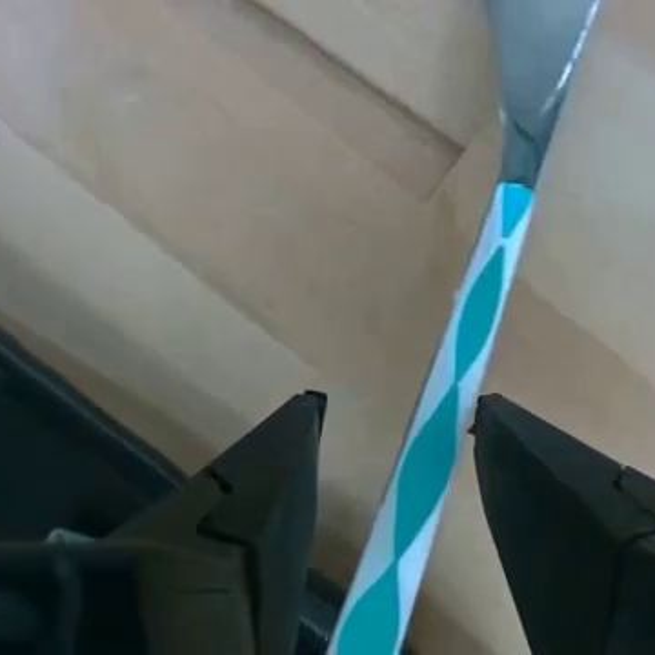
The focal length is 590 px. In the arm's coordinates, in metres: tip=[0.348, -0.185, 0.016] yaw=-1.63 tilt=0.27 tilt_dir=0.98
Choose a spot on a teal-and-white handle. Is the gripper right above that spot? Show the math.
Teal-and-white handle: at (452, 393)
Going straight down, the gripper lands at: (410, 426)
Offset right in the image ≈ 0.007 m
Offset up in the image ≈ 0.009 m
Image right, in the arm's axes = (cos(yaw), sin(yaw)) = (cos(-1.63), sin(-1.63)) = (-0.059, -0.998)
Image up, in the arm's axes = (-sin(yaw), cos(yaw)) = (0.998, -0.059)
Move = offset right × image right + offset up × image up = 0.007 × (-0.059, -0.998) + 0.009 × (0.998, -0.059) = (0.009, -0.008) m
Target = tip + move = (0.348, -0.185) + (0.009, -0.008) = (0.357, -0.193) m
Distance to move = √(0.009² + (-0.008)²) = 0.012 m
Lined up (within 0.02 m)? 0.012 < 0.02, so yes
